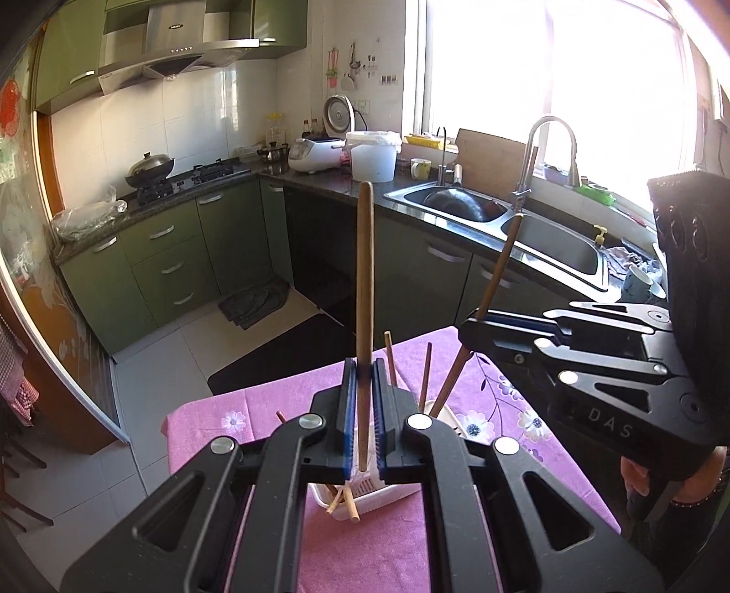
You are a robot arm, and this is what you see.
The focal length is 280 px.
Compute the norm of the vector from pixel (x=589, y=174) to pixel (x=325, y=141). (Unit: cm) Number only.
126.0
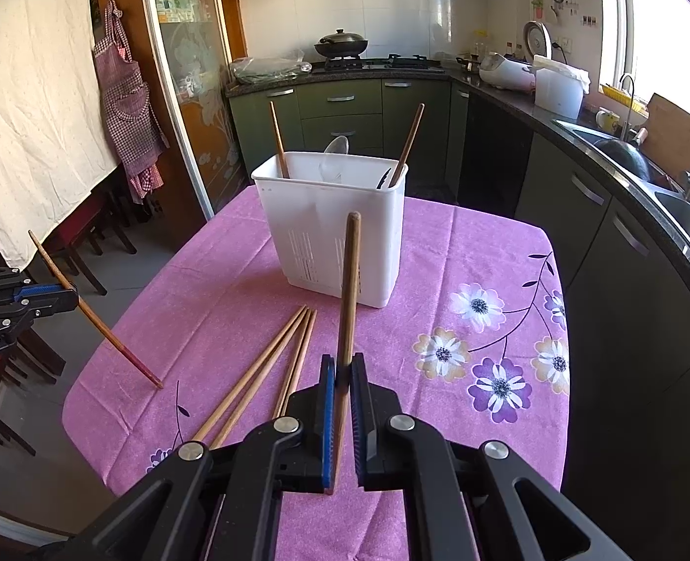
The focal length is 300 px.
Compute the norm of the vector from pixel (x=369, y=124) to pixel (x=358, y=412). (Unit: cm) Number only.
178.7
